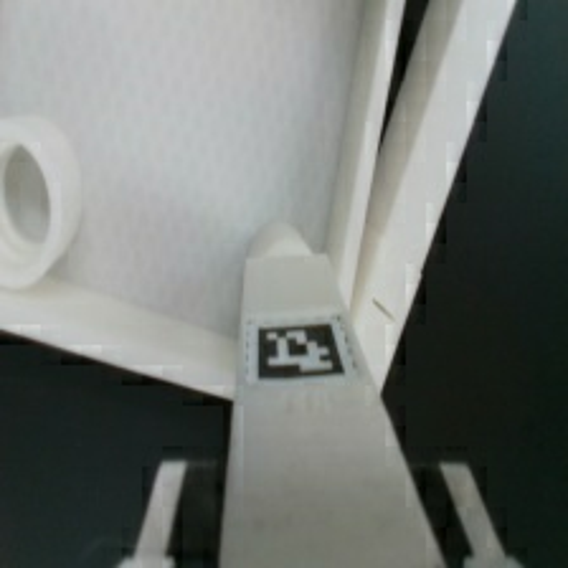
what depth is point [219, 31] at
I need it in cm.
~17.0 cm
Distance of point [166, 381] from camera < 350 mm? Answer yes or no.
yes
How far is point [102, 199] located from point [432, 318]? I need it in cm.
~16.3 cm
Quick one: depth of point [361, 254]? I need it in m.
~0.182 m
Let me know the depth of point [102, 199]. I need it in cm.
~17.1 cm
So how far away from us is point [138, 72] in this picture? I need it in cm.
~16.7 cm
